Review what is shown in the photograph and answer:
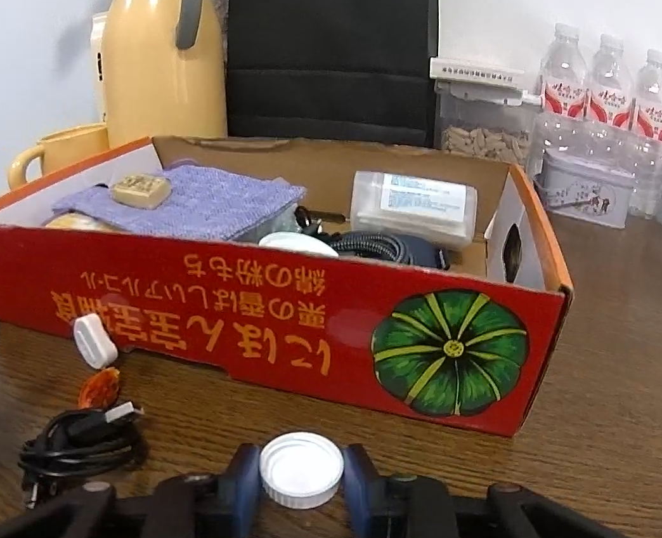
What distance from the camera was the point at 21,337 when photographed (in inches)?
9.38

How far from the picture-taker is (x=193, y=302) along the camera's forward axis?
194mm

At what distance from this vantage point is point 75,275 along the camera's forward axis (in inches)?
8.19

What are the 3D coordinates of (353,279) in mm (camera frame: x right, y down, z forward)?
(8, 4, 168)

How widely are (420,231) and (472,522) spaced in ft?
0.787

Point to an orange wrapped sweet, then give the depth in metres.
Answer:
(99,387), 0.188 metres

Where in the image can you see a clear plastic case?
(415, 200)

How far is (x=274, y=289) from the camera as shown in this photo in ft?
0.588

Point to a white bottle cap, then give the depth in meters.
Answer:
(302, 471), 0.121 meters

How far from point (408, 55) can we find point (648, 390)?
1.380ft

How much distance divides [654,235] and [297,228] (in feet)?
1.457

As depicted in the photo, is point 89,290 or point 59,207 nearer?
point 89,290

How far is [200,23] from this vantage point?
0.415 m

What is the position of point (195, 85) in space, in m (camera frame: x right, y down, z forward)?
(-0.139, -0.200, 0.462)

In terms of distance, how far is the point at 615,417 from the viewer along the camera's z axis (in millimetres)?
195

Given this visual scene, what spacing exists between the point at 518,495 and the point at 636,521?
11.6cm

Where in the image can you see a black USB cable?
(82,439)

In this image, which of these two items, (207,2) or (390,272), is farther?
(207,2)

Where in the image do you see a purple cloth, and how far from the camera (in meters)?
[199,196], 0.283 meters

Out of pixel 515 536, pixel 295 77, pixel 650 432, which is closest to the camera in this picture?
pixel 515 536

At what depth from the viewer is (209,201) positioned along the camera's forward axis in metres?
0.277

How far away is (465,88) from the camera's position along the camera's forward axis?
0.461 metres

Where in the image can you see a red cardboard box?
[237,292]
